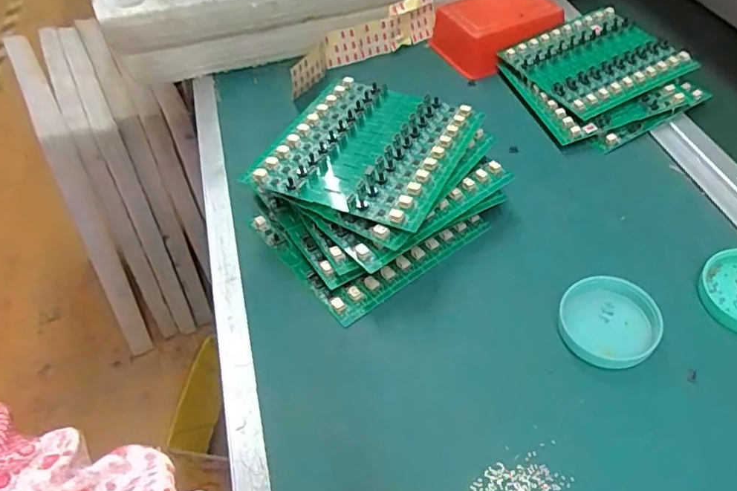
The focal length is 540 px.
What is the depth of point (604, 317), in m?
0.344
